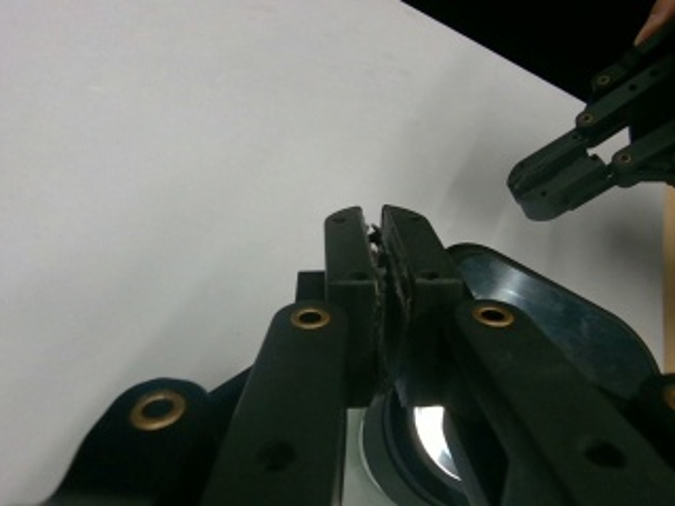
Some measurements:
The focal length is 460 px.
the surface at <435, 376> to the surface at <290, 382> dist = 3.3cm
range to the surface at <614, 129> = 22.3cm
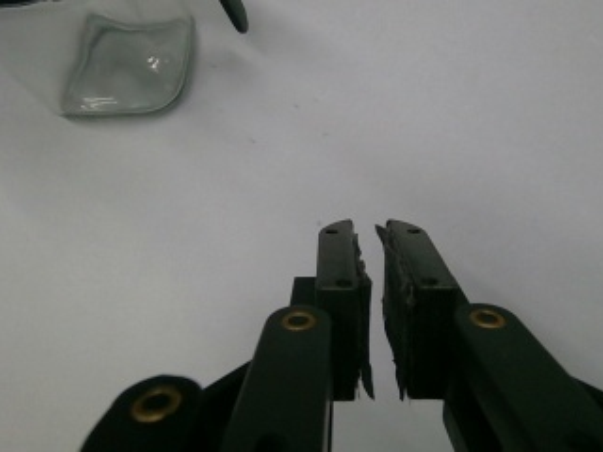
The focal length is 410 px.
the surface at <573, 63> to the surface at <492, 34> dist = 4.1cm
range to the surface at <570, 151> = 16.7cm
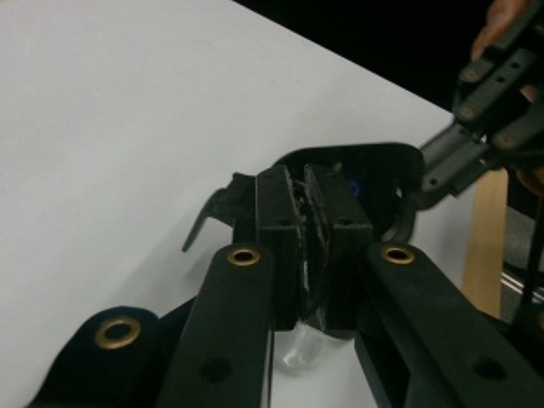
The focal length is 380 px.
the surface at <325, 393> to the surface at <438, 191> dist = 13.6cm
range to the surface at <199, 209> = 27.7cm
